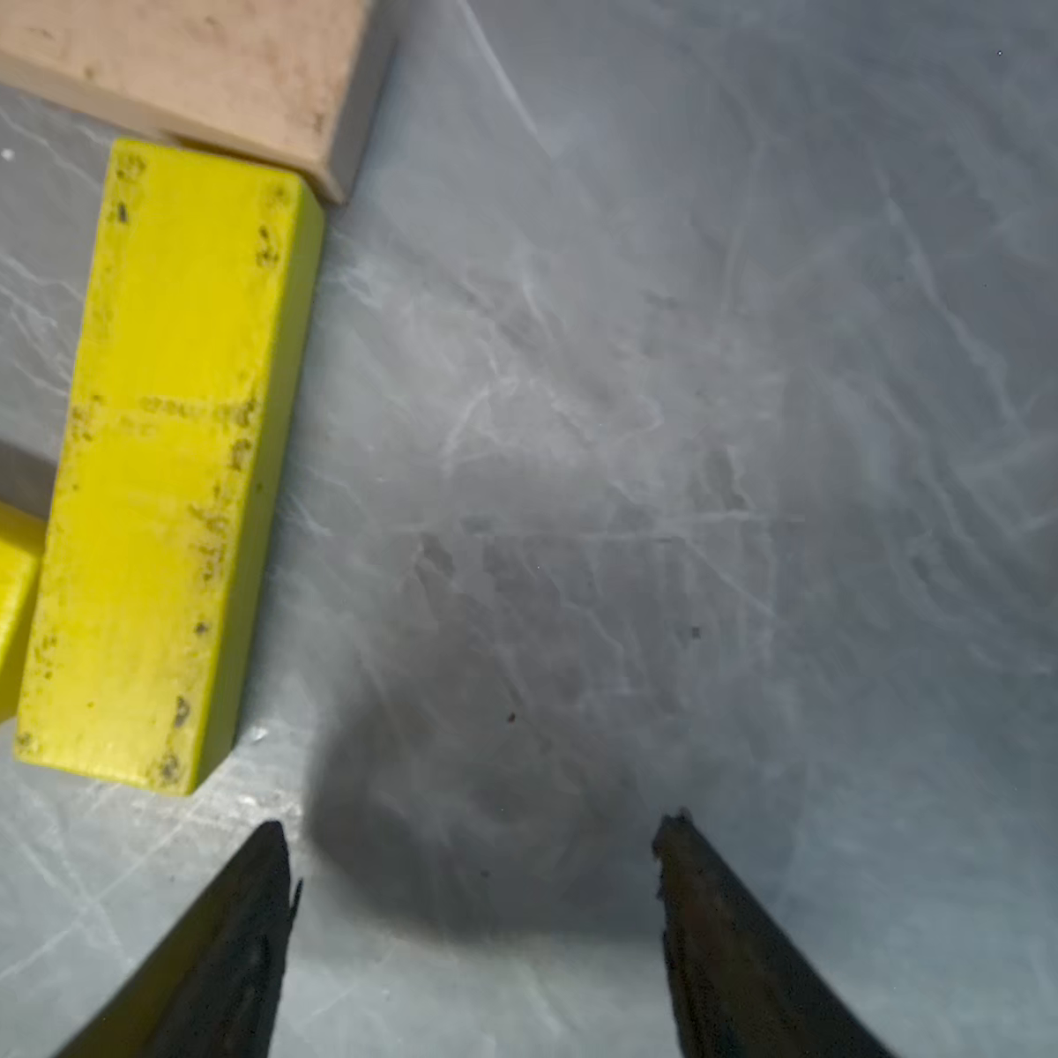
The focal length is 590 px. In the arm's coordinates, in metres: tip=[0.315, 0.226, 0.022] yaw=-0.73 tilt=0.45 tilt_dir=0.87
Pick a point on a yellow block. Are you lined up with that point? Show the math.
Yellow block: pixel (209, 236)
Spot straight below the gripper: (481, 823)
Offset right in the image ≈ -0.040 m
Offset up in the image ≈ 0.089 m
Image right, in the arm's axes = (cos(yaw), sin(yaw)) = (cos(-0.73), sin(-0.73)) = (0.745, -0.667)
Image up, in the arm's axes = (-sin(yaw), cos(yaw)) = (0.667, 0.745)
Move = offset right × image right + offset up × image up = -0.040 × (0.745, -0.667) + 0.089 × (0.667, 0.745) = (0.030, 0.093) m
Goal = tip + move = (0.315, 0.226) + (0.030, 0.093) = (0.345, 0.319) m
Distance to move = √(0.030² + 0.093²) = 0.098 m
Lined up (within 0.02 m)? 0.098 ≥ 0.02, so no
